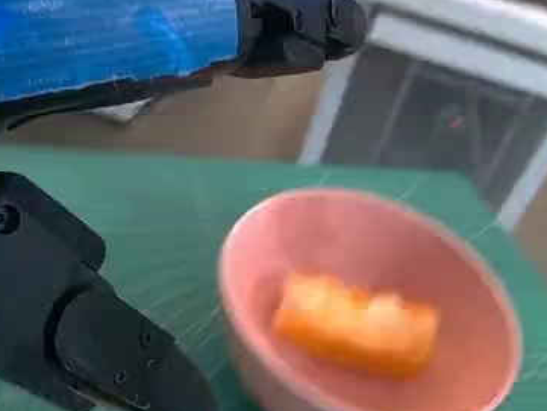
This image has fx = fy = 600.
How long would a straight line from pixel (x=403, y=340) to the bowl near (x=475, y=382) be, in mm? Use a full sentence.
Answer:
The Euclidean distance from pixel (x=403, y=340) to the bowl near (x=475, y=382) measures 51 millimetres.
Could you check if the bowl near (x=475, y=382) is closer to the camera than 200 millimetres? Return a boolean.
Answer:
False
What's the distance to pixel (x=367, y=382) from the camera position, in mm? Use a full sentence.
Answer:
The estimated depth of pixel (x=367, y=382) from the camera is 417 millimetres.
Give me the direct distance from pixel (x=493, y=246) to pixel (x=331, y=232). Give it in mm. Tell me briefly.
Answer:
The distance of pixel (x=493, y=246) from pixel (x=331, y=232) is about 232 millimetres.
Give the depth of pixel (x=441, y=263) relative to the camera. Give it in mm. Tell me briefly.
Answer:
Pixel (x=441, y=263) has a depth from the camera of 452 millimetres.
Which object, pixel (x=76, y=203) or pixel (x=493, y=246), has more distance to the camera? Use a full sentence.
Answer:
Looking at pixel (x=76, y=203) and pixel (x=493, y=246), the one further back is pixel (x=493, y=246).
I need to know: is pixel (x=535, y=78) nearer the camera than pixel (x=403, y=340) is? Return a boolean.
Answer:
False
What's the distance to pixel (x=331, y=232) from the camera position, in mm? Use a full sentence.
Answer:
From where the picture was taken, pixel (x=331, y=232) is about 465 millimetres away.
